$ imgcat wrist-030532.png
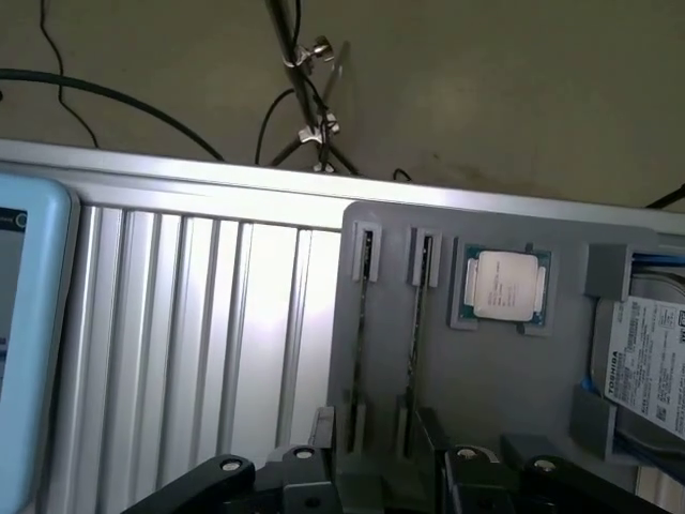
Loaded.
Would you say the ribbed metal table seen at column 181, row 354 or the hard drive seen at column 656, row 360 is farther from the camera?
The ribbed metal table
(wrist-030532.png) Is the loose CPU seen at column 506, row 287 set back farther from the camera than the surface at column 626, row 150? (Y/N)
N
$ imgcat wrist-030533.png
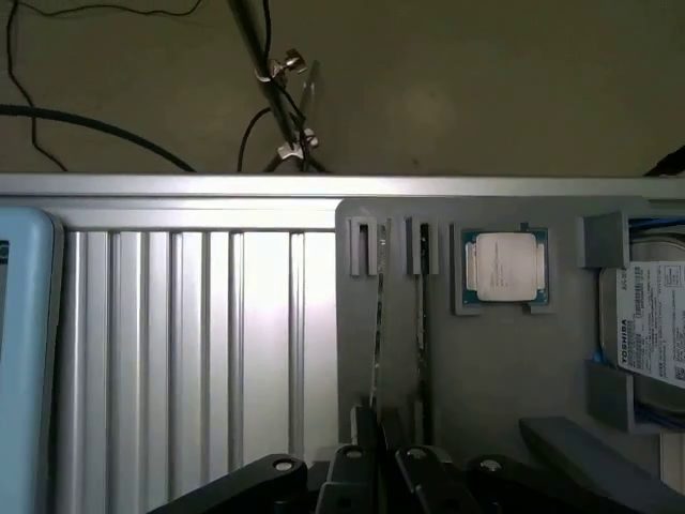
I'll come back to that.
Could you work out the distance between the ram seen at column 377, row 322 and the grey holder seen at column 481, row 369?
73 millimeters
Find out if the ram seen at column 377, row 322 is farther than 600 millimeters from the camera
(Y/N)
N
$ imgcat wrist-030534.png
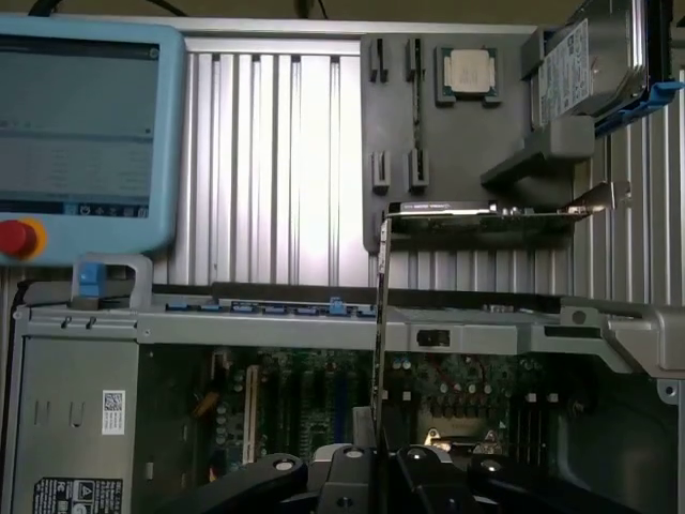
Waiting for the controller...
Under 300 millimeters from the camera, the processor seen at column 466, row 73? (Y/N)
N
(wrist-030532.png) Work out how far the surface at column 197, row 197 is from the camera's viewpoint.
282 millimeters
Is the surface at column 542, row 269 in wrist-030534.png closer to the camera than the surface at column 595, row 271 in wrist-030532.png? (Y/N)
N
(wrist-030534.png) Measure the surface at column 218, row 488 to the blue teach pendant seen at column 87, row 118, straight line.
404 millimeters
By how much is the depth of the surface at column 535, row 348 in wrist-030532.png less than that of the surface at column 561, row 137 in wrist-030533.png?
874 millimeters
